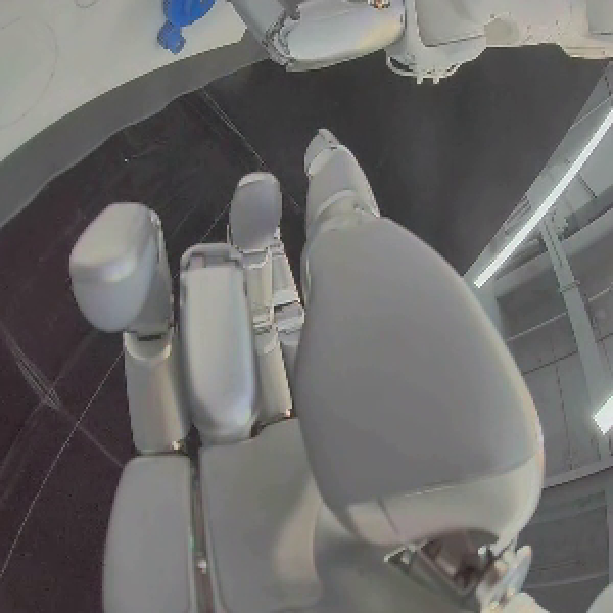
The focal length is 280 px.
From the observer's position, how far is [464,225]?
3.781 ft

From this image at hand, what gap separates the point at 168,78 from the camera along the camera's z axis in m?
0.257

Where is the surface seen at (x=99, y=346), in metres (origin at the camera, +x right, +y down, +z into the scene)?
(-0.541, 0.102, 0.621)

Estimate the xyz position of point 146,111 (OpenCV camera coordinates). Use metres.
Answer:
(-0.197, -0.174, 0.264)

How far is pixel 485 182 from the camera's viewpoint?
0.997 meters

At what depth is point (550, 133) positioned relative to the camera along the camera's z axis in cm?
78.3

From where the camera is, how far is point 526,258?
2.370 m

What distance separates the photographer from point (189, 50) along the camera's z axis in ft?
0.811

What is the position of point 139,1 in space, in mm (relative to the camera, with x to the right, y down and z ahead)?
(-139, -179, 138)

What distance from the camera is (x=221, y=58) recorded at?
0.323m

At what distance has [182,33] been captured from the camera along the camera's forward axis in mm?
214

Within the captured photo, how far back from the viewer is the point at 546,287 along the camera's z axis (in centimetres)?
207.6
